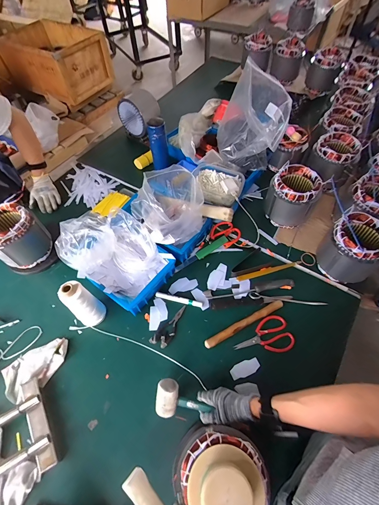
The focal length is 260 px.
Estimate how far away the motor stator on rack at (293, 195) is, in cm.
84.6
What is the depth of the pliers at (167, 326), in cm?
71.5
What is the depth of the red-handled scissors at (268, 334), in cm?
68.9
